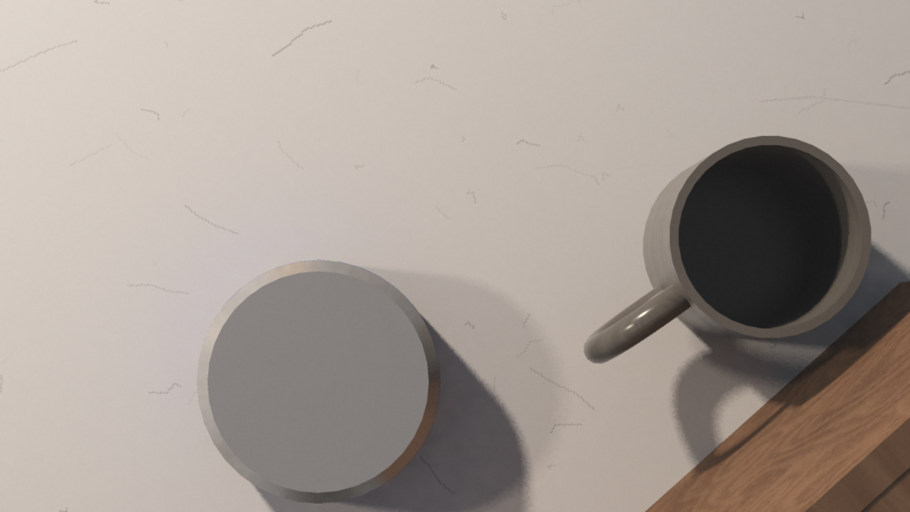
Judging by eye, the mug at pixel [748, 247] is eighty-eight centimetres from the camera.
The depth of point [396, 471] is eighty-five centimetres.
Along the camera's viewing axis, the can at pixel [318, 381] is eighty-five centimetres out.
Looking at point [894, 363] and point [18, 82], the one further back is point [18, 82].
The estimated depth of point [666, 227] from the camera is eighty centimetres.
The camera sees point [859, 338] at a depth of eighty-four centimetres.
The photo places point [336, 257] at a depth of eighty-eight centimetres.
